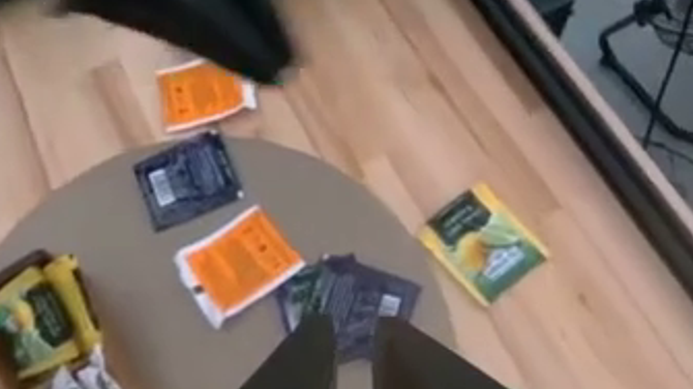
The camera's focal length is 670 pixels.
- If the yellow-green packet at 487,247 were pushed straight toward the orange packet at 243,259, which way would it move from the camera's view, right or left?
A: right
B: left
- B
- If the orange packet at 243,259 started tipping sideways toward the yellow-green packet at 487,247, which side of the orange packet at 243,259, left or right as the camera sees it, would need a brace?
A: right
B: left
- A
